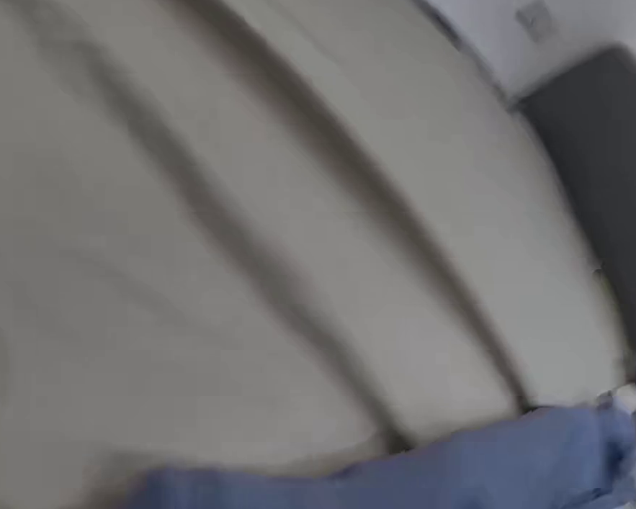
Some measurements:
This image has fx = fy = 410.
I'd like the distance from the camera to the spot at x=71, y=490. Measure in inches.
3.2 in
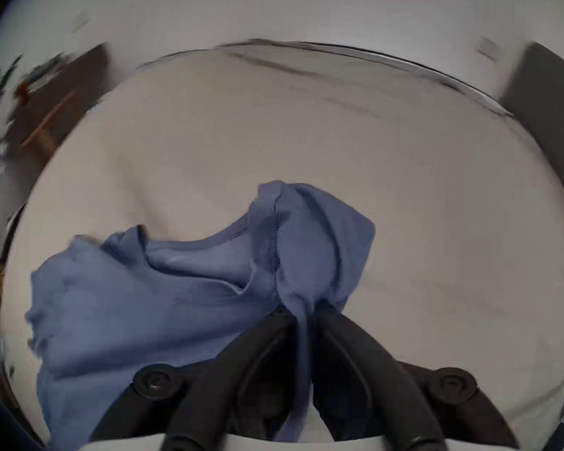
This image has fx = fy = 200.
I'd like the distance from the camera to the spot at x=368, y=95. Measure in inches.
15.1 in
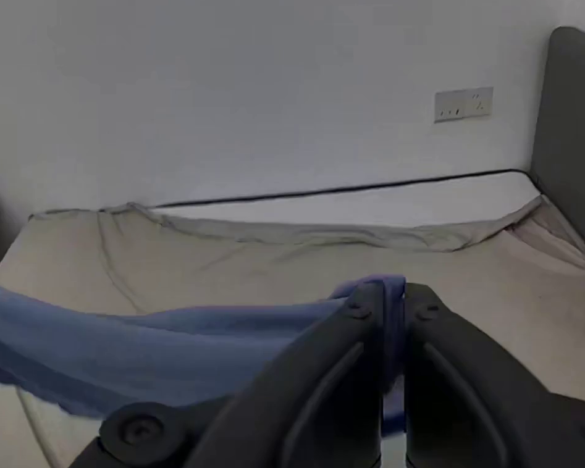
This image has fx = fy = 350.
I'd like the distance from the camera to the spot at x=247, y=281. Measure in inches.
36.2 in
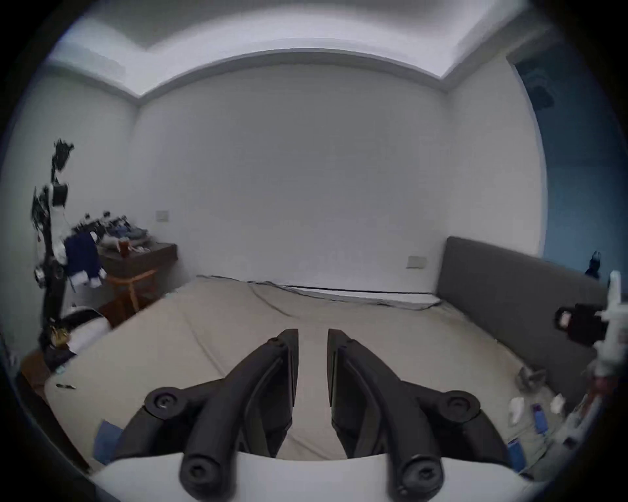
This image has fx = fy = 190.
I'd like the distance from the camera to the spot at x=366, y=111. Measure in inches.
43.9 in
